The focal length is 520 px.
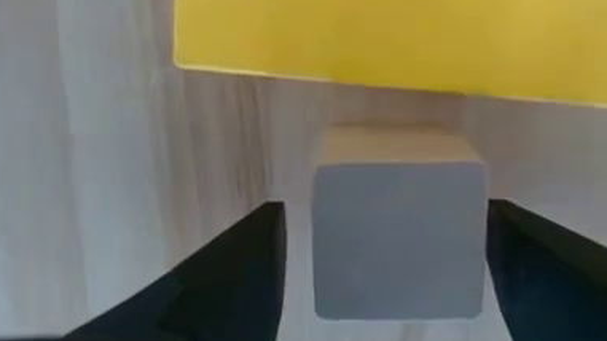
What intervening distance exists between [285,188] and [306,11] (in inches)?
1.69

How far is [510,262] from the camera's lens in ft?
0.298

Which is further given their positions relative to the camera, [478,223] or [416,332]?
[416,332]

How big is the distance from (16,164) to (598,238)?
0.434 feet

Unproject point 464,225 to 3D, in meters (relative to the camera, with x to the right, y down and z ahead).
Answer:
(0.027, 0.009, 0.086)

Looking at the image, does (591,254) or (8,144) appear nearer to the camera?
(591,254)

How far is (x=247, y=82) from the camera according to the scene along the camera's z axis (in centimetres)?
11.0

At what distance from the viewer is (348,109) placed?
11.0cm

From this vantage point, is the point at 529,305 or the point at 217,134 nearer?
the point at 529,305

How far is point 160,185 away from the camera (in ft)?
0.384

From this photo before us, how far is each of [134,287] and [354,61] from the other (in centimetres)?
7.8

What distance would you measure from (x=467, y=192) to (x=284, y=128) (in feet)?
0.142

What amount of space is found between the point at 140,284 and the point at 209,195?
29 millimetres

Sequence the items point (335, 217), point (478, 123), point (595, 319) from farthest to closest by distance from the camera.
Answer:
1. point (478, 123)
2. point (335, 217)
3. point (595, 319)

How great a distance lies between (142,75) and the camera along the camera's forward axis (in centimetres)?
11.2

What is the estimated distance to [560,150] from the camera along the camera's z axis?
107 mm

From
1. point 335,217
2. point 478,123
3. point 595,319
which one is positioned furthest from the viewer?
point 478,123

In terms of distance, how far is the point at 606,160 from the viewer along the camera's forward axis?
10.6 centimetres

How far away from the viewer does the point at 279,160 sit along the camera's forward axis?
11.4 centimetres

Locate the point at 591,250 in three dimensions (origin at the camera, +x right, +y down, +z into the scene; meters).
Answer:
(0.045, 0.012, 0.077)

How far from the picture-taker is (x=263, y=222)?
0.094 meters

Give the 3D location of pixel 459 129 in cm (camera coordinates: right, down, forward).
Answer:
(3.4, -0.9, 10.9)

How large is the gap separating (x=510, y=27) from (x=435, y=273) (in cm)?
4.5
